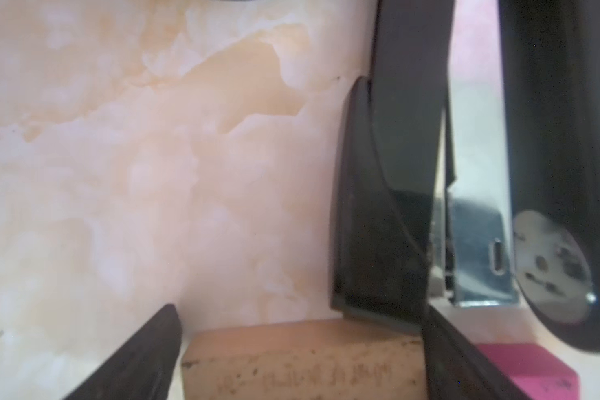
**Question:** Which edge of the pink block seen at (527, 369), left or right as the camera sees it, should a person grab to hold it at the end nearest the gripper?
(A) left
(B) right
**Answer:** (A)

**Question:** To get the pink block seen at (527, 369) more centred, should the arm rotate the camera a bit left?
(A) no
(B) yes
**Answer:** (A)

**Question:** If the plain wood block seen at (303, 365) tows the black stapler seen at (548, 132) behind it, which way is the pair heading in the image, right or left?
(A) right
(B) left
**Answer:** (B)

**Question:** Scanning the photo from top to bottom, do you reach the black stapler seen at (548, 132) before the pink block seen at (527, 369)?
(A) no
(B) yes
**Answer:** (B)

**Question:** Suppose a gust pushed the black stapler seen at (548, 132) leftward in the camera's view. Would that bring it nearer to the plain wood block seen at (303, 365) side to side?
(A) yes
(B) no
**Answer:** (A)

